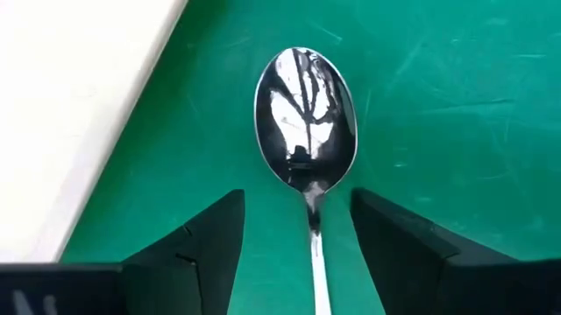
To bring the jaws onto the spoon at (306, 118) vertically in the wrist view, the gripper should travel 0.033 m up.
